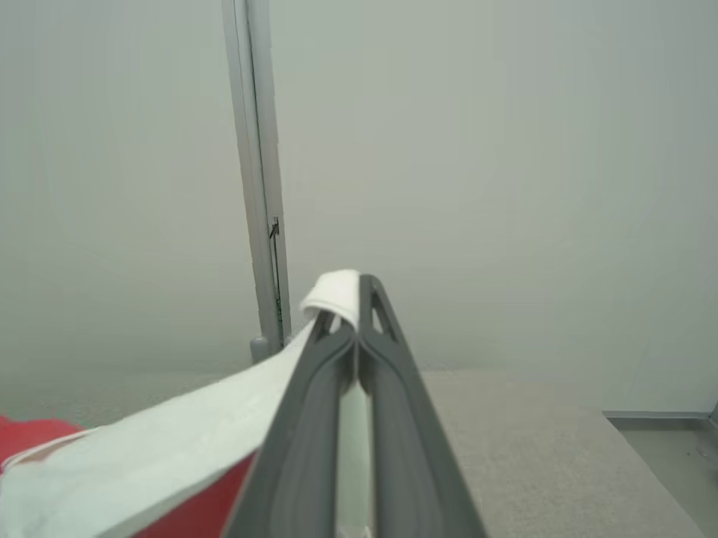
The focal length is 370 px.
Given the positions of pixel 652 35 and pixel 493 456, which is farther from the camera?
pixel 652 35

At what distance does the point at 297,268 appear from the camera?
2.283 feet

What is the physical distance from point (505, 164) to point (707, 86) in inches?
13.74

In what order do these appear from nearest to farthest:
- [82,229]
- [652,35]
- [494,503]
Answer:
[494,503] → [652,35] → [82,229]

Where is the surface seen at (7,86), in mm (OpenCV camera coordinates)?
(-589, -306, 579)

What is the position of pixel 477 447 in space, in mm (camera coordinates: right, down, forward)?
(122, 183, 374)

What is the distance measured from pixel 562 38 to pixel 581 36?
29 mm

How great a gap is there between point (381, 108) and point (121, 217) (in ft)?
1.65

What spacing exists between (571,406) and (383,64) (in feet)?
1.82

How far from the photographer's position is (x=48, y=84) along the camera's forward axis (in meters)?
0.58

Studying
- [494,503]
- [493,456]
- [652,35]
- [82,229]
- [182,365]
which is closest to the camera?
[494,503]

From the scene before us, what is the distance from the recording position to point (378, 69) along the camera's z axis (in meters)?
0.57

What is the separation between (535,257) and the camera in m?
0.68

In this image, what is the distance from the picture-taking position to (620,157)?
61.1cm

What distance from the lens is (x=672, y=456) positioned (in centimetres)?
74.0

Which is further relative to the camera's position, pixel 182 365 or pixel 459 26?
pixel 182 365

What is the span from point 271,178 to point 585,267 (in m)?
0.60

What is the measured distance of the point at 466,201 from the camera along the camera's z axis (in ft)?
2.11

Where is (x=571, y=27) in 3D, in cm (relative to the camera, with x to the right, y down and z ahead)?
(32.8, -37.4, 54.3)

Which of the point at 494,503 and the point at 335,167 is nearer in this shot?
the point at 494,503

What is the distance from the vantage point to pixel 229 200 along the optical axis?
2.135ft

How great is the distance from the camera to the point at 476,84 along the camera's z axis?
1.890ft

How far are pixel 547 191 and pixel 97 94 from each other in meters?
0.78
